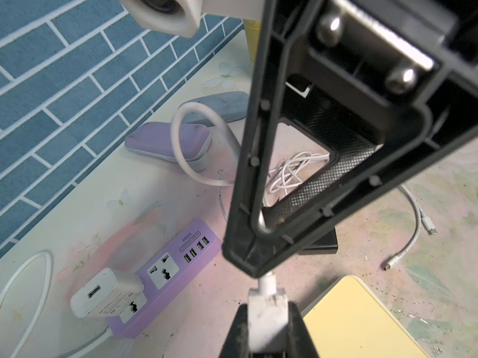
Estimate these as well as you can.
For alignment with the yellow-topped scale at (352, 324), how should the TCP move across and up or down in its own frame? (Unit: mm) right by 91 mm, then down by 147 mm
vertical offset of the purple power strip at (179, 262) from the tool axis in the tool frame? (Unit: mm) down by 139 mm
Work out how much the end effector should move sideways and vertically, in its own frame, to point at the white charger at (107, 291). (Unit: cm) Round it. left by 17 cm, then down by 12 cm
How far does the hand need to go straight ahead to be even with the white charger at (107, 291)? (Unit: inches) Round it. 4 in
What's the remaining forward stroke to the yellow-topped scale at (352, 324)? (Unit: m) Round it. 0.08 m
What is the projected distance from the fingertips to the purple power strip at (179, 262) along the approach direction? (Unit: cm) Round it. 16 cm
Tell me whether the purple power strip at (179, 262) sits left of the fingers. yes
